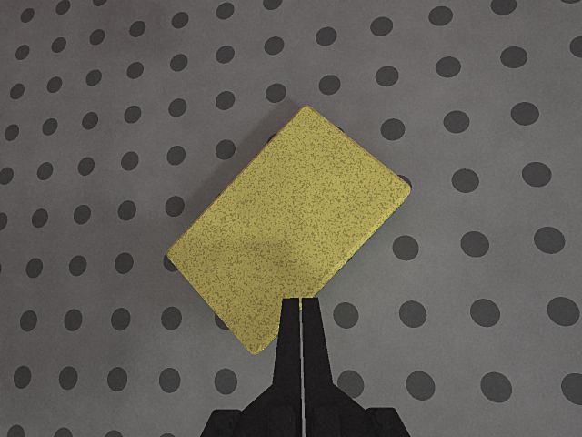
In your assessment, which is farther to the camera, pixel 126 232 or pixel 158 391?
pixel 126 232

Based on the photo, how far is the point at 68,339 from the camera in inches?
7.89

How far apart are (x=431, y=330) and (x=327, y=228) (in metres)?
0.077

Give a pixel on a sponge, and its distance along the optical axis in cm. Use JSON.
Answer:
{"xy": [285, 225], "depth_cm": 15.8}

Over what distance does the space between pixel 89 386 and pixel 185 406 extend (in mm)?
66

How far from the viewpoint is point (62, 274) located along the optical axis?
0.688 ft

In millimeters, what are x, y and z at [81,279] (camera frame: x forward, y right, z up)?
(206, -140, -41)

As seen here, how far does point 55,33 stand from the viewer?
25.0cm

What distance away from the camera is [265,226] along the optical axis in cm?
16.0

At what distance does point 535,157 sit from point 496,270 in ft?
0.215

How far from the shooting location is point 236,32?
21.7cm

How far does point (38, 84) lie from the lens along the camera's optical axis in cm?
24.4

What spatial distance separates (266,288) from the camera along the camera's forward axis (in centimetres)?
15.5

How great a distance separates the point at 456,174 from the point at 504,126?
1.49 inches

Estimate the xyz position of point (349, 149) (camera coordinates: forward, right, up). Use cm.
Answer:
(15.9, 3.0, 3.5)

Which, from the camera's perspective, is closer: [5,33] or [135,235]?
[135,235]

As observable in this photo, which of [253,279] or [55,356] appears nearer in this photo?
[253,279]

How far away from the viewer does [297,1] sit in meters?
0.212
